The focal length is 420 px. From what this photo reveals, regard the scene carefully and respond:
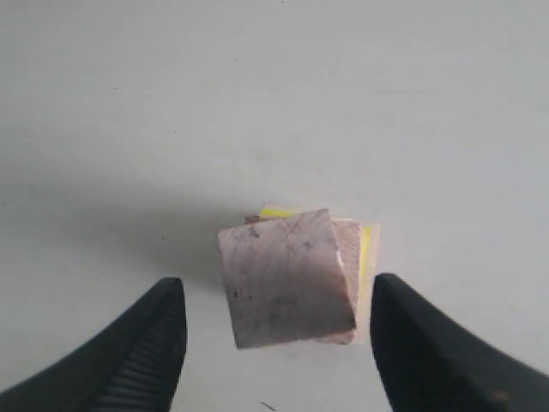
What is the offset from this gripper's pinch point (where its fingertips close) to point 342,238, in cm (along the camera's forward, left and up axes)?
(5.5, -2.7, 1.3)

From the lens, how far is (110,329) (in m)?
0.089

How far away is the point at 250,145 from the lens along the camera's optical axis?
0.385 meters

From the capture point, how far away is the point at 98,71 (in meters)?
0.421

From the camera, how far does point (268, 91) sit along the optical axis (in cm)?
39.0

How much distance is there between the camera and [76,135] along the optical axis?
414 millimetres

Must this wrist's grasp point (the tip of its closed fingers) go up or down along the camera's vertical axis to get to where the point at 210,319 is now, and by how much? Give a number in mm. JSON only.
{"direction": "down", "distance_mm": 79}

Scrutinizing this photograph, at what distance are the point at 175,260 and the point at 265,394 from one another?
5.35 inches

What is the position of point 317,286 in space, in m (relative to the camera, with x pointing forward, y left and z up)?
(0.135, -0.014, -0.031)

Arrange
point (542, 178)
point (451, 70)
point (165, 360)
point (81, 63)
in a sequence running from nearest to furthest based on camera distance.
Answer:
point (165, 360) → point (542, 178) → point (451, 70) → point (81, 63)

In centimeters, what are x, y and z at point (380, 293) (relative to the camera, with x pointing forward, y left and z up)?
(10.9, -2.7, -2.7)

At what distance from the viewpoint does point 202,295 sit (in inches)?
14.61

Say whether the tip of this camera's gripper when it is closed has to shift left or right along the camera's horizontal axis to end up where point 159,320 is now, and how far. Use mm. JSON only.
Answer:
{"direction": "left", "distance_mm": 27}

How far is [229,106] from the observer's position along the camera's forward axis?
1.293 ft

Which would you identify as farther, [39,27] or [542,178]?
[39,27]

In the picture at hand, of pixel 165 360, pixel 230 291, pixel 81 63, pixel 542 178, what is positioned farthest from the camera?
pixel 81 63

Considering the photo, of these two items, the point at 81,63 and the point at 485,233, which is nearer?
the point at 485,233

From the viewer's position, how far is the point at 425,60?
0.373 metres

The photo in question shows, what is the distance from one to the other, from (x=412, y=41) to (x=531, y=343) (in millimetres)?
264

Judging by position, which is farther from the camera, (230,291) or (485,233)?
(485,233)

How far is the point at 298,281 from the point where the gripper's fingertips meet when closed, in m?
0.018

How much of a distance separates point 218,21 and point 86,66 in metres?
0.140

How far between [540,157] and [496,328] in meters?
0.141

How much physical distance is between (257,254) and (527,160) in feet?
0.982

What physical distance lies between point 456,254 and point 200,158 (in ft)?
0.772

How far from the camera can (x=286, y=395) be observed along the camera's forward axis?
34.8 centimetres

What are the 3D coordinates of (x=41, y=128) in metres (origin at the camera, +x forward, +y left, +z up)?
(0.421, 0.229, 0.060)
